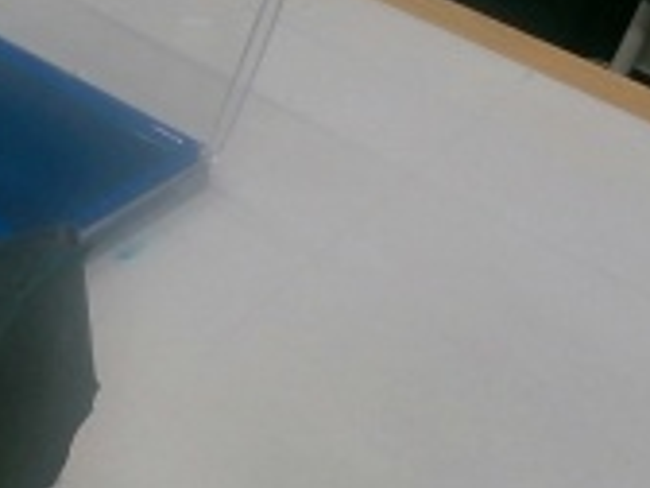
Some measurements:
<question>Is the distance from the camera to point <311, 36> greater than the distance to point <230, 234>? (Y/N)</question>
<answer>Y</answer>
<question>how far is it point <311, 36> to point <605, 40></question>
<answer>140.7 centimeters</answer>
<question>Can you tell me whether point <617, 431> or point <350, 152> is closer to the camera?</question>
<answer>point <617, 431></answer>
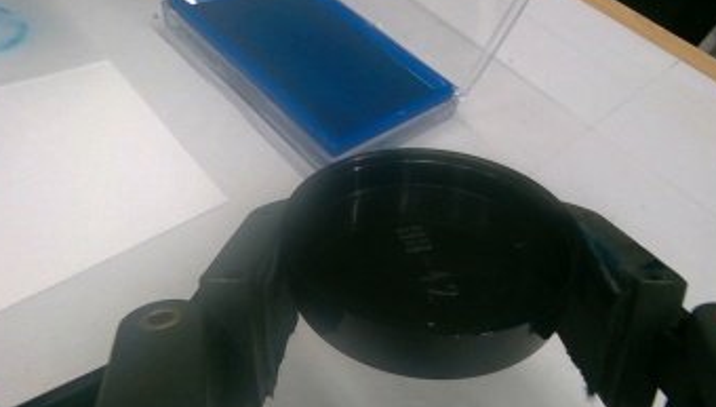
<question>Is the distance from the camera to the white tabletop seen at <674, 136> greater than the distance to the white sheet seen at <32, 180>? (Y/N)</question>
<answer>Y</answer>
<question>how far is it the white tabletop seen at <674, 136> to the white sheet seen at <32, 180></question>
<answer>33.0 centimeters</answer>
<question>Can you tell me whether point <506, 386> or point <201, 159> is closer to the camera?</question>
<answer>point <506, 386></answer>
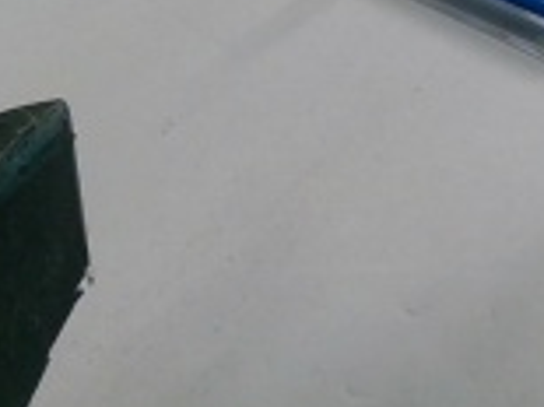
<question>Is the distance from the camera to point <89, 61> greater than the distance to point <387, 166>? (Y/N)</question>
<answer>Y</answer>
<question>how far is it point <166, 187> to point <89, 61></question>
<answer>6.8 centimeters</answer>
